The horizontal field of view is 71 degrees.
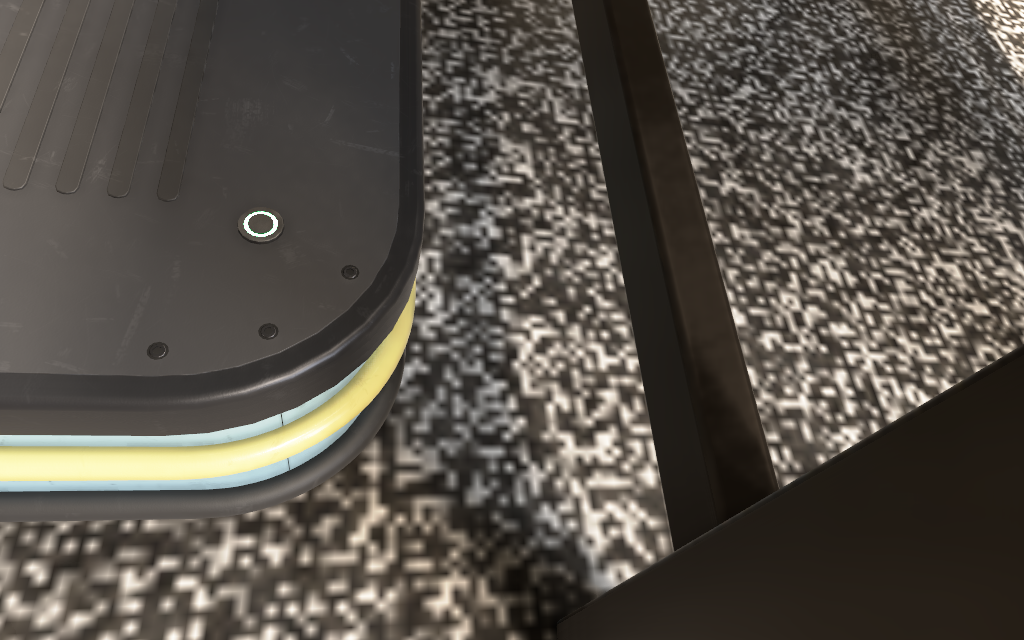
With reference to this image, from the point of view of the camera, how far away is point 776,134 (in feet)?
2.819

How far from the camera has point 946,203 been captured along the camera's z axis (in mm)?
860

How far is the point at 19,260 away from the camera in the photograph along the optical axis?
0.314 meters

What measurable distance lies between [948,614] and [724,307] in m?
0.225

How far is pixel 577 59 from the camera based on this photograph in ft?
2.800

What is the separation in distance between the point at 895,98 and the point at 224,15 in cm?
87.0

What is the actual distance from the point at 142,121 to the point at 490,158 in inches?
16.42

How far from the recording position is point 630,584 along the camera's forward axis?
0.384 m

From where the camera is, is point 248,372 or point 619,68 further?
point 619,68

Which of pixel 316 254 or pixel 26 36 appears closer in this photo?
pixel 316 254

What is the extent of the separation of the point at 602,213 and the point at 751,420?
411mm

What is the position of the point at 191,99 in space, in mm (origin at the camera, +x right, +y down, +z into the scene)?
(-170, -117, 379)

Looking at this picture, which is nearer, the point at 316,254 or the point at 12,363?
the point at 12,363

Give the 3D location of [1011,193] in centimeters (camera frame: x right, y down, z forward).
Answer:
(62.8, -15.9, 89.7)

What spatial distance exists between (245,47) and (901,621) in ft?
1.353

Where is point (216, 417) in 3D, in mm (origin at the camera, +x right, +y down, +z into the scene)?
(-130, 43, 314)

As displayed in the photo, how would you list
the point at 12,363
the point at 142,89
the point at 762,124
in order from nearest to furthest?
the point at 12,363 → the point at 142,89 → the point at 762,124

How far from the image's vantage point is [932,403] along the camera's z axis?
0.191 m

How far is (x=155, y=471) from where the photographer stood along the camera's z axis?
35.6 centimetres

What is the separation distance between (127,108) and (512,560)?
389 mm

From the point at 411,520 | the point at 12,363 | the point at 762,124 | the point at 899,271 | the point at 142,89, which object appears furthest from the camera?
the point at 762,124

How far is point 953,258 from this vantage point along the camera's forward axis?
0.812 m

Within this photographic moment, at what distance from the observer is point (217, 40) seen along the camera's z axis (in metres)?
0.407
